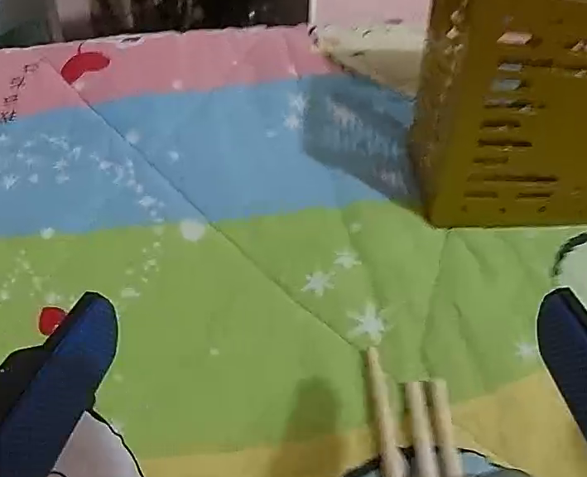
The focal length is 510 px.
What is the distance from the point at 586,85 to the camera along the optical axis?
19.6cm

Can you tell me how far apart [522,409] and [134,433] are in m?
0.152

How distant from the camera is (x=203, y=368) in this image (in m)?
0.203

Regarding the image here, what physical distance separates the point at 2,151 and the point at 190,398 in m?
0.207

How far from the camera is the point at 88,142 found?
0.294 m

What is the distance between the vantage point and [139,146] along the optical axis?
29.2cm

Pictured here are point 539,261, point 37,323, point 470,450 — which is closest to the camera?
point 470,450

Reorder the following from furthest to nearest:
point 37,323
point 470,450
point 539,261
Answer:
point 539,261 → point 37,323 → point 470,450

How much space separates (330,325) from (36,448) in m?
0.155

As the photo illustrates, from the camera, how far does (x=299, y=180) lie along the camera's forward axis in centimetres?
27.6

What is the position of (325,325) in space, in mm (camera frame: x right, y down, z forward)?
(14, 38, 219)

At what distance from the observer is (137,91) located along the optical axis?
1.080ft

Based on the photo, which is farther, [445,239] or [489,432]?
[445,239]

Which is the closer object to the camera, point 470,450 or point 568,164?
point 470,450

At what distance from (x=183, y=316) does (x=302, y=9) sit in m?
1.081

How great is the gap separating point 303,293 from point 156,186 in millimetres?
103

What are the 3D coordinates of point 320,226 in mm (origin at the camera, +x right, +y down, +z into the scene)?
(14, -6, 256)

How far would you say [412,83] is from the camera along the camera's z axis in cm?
33.9

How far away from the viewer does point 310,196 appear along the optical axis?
0.883 ft

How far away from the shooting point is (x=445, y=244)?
249 millimetres

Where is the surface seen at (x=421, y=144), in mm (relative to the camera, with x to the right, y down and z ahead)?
(71, -51, 273)

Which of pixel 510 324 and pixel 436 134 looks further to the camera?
pixel 436 134

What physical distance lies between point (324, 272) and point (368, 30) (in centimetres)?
23.7
